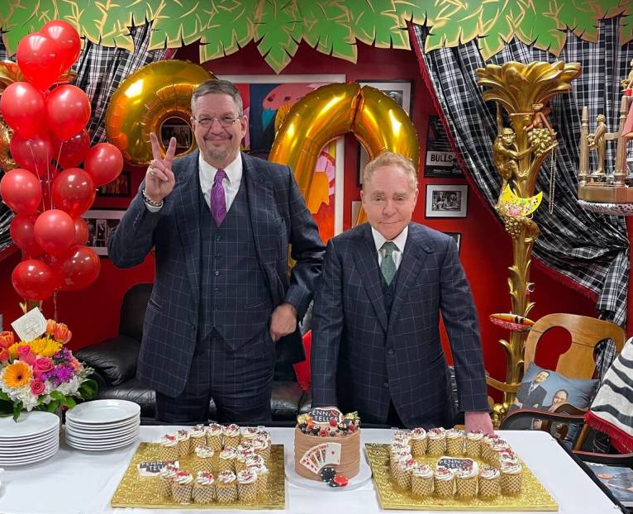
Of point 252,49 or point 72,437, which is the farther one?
point 252,49

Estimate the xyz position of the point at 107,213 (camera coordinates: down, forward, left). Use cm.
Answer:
(-28, 422, 136)

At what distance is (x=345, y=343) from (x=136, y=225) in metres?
0.76

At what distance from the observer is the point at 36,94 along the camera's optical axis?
3270mm

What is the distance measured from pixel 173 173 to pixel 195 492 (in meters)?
1.05

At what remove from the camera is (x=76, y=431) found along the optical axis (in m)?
1.81

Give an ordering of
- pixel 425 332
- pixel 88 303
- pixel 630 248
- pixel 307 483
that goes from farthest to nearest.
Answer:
pixel 88 303, pixel 630 248, pixel 425 332, pixel 307 483

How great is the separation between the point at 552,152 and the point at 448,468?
2514 millimetres

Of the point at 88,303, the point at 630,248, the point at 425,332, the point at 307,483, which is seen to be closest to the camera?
the point at 307,483

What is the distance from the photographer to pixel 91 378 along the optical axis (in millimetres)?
3572

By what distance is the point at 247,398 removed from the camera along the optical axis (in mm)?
2153

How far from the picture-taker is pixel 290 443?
1.89 metres

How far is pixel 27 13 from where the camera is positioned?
12.7 ft

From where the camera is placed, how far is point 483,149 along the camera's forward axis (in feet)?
12.6

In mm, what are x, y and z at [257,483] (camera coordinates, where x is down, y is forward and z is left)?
(551, 1579, 144)

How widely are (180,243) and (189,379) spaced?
45 centimetres

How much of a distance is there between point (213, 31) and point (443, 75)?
1373 millimetres

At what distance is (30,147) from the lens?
334 cm

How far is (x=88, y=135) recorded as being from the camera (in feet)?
11.9

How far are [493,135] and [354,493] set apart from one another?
2727 millimetres

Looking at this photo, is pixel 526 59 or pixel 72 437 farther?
pixel 526 59

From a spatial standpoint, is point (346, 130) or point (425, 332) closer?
point (425, 332)

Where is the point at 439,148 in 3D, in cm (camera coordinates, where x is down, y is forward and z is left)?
(-69, 412, -78)
